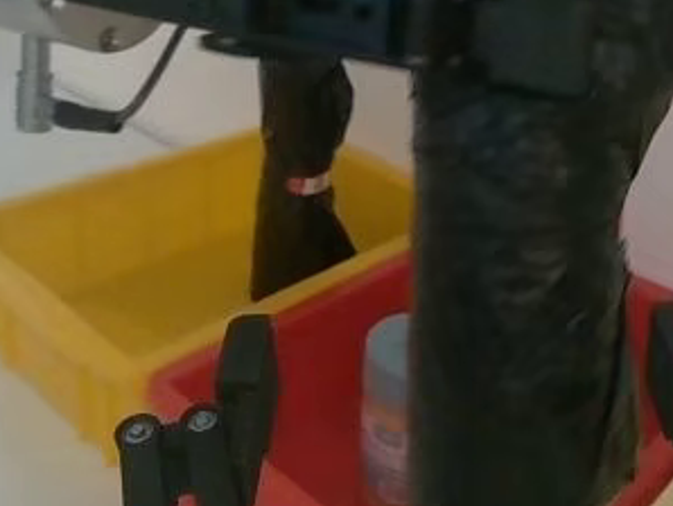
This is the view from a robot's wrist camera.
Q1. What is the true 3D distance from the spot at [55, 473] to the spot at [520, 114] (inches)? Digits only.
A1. 13.5

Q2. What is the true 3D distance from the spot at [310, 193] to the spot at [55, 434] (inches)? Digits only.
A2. 7.0

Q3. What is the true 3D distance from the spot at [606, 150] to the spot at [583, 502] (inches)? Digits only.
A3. 2.9

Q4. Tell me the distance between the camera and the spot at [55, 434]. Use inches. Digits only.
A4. 17.9

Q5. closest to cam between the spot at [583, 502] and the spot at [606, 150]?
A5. spot at [606, 150]

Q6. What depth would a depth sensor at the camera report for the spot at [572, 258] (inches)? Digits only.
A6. 6.5

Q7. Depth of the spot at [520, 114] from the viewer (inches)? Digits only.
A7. 6.2

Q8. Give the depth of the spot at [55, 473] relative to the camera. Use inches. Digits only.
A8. 17.1

